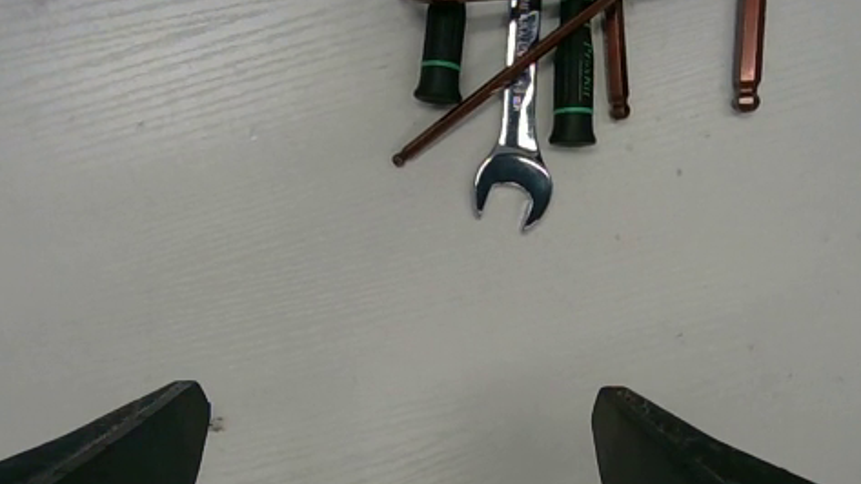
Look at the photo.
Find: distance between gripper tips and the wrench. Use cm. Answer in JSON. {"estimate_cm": 17.7}
